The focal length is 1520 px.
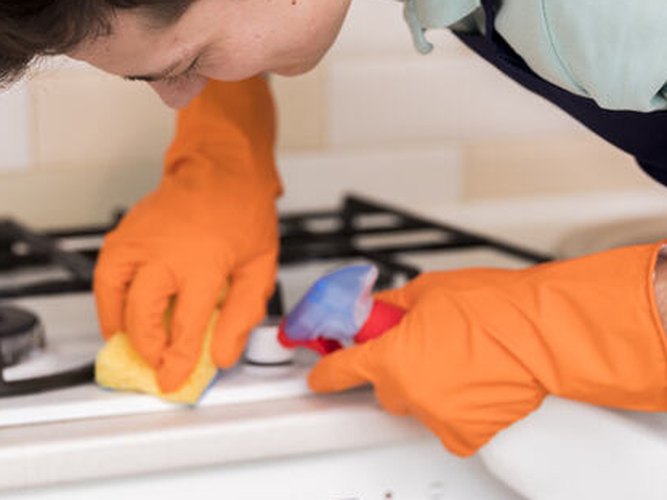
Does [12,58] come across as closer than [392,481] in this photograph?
Yes

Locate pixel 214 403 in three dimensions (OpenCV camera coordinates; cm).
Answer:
(-8, 11, 107)

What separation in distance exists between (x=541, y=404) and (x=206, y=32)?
0.35m

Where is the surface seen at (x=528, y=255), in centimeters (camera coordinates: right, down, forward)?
(17, 0, 134)

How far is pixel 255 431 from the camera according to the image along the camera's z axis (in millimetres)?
1015

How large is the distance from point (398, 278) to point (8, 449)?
1.66 feet

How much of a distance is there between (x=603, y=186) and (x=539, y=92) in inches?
29.6

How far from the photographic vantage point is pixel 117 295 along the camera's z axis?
44.2 inches

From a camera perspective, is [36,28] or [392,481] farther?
[392,481]

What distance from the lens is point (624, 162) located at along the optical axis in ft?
6.00

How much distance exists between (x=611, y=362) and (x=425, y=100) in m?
0.73

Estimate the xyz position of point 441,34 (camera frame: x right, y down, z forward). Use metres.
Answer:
(0.12, -0.24, 1.73)

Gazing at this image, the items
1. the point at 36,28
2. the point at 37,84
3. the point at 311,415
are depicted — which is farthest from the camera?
the point at 37,84

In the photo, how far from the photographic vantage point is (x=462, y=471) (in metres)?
1.12

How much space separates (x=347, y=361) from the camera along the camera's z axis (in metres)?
1.04

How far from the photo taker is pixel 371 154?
66.5 inches

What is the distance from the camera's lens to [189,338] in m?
1.08

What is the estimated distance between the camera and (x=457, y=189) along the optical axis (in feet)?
5.72

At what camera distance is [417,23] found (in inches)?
41.2

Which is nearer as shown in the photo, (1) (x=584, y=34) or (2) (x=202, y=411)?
(1) (x=584, y=34)

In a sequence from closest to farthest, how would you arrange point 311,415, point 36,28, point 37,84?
point 36,28 → point 311,415 → point 37,84

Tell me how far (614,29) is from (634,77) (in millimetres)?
33

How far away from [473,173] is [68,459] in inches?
34.7
